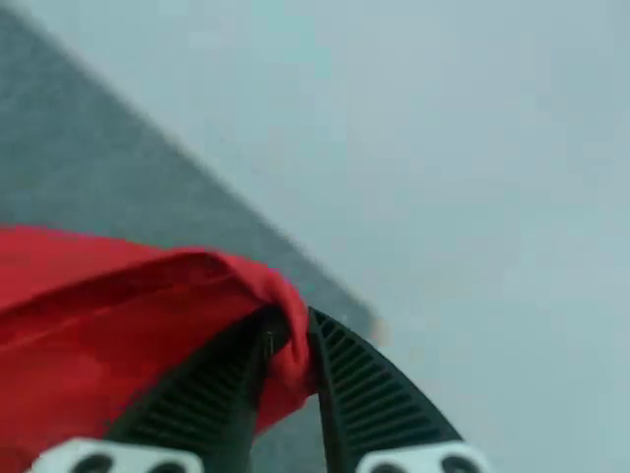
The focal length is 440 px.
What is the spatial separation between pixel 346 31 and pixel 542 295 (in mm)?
376

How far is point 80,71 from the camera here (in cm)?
44.3

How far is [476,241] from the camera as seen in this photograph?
1.809 ft

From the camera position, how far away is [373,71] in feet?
1.479

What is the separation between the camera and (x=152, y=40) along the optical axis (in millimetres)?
459

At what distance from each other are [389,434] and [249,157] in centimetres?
46.6

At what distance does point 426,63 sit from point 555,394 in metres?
0.368

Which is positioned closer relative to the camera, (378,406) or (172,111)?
(378,406)

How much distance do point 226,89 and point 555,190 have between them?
37.2cm

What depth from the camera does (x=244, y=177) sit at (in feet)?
1.782

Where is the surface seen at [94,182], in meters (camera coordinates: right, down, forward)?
(-0.213, -0.050, 0.413)

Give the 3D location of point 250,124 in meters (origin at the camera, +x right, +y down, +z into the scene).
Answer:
(-0.083, -0.125, 0.493)

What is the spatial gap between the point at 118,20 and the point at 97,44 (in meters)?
0.033

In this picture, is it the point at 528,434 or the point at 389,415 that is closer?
the point at 389,415

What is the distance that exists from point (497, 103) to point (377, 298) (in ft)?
1.112

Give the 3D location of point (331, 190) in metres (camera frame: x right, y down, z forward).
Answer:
(0.008, -0.056, 0.536)

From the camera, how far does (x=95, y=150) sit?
1.396 ft

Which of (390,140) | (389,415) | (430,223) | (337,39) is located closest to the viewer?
(389,415)

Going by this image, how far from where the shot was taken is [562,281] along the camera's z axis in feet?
1.715

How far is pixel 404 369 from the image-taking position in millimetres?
614

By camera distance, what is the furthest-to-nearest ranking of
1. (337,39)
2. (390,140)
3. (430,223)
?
(430,223) > (390,140) > (337,39)

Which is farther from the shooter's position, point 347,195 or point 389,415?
point 347,195

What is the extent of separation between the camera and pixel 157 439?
0.079 m
